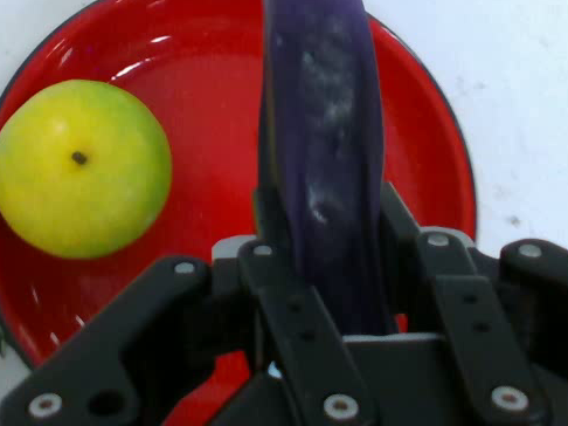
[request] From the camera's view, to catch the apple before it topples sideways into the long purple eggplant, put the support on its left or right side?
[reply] Right.
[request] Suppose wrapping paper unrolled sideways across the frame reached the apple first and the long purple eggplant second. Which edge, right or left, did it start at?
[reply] Left.
